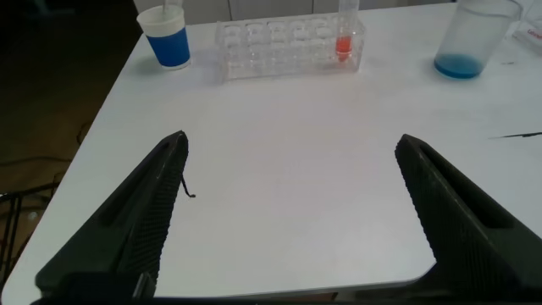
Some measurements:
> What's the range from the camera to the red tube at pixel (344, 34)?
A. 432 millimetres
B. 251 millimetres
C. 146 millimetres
A.
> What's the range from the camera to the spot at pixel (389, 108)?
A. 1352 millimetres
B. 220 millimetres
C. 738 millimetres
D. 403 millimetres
D.
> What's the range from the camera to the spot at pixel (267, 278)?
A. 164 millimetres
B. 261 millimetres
B.
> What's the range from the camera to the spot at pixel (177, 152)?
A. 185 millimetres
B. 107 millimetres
B.
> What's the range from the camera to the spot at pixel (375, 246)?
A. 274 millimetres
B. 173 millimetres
A.
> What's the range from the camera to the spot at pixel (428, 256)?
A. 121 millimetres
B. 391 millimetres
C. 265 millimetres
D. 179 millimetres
C.
